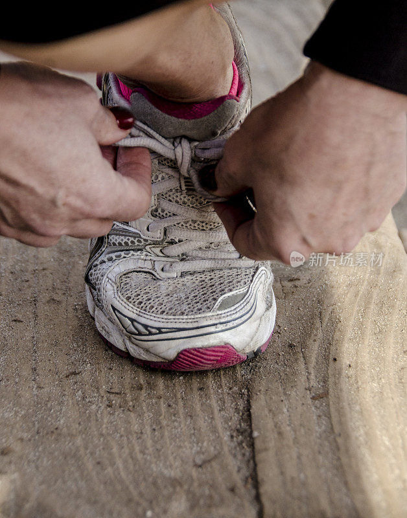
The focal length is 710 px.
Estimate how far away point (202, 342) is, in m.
0.390
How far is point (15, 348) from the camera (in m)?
0.425
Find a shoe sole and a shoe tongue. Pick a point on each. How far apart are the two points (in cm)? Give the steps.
Shoe sole: pixel (184, 355), depth ~ 39.1 cm
Shoe tongue: pixel (183, 112), depth ~ 39.1 cm
Difference in the image plane ~ 13.4 cm
Depth difference = 39.1 - 39.1 = 0.0 cm
Straight-line distance = sqrt(difference in the image plane**2 + depth difference**2) = sqrt(13.4**2 + 0.0**2) = 13.4 cm
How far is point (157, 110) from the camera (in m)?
0.391
